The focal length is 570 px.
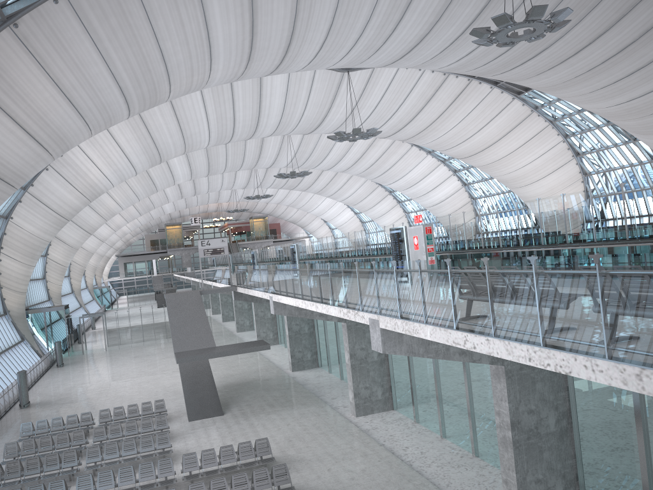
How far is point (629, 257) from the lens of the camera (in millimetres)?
5235

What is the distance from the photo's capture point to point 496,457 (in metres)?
15.5

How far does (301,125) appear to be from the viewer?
47.5 metres

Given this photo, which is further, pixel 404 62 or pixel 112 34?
pixel 404 62

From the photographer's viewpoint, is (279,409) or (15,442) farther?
(279,409)

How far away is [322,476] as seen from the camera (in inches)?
631

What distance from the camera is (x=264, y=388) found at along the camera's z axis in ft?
89.7

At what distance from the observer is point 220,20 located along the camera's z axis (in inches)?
942

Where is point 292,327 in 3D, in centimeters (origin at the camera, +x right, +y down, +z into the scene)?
(-188, 455, 3113)

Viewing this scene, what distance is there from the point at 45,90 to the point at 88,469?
46.5ft

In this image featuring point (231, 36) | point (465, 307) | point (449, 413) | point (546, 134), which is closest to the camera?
point (465, 307)

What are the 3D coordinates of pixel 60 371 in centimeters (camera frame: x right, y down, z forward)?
(-1816, 863, 3857)

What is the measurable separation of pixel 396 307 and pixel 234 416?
14.9 metres

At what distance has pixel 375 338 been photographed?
11.5 m

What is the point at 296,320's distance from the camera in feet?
102

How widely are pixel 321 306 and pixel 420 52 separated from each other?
21.9 m

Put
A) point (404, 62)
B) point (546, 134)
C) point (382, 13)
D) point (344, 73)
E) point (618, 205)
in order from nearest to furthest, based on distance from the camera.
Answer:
point (618, 205) → point (382, 13) → point (404, 62) → point (344, 73) → point (546, 134)

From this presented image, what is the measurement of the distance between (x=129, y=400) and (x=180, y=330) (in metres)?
6.17

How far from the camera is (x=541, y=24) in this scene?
21948 millimetres

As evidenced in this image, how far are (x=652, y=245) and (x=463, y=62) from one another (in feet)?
85.8

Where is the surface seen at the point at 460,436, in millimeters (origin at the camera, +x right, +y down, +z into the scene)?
(4107, 5844, 17303)

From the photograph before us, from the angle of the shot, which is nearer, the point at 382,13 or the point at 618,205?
the point at 618,205

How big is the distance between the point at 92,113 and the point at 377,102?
25.9 meters
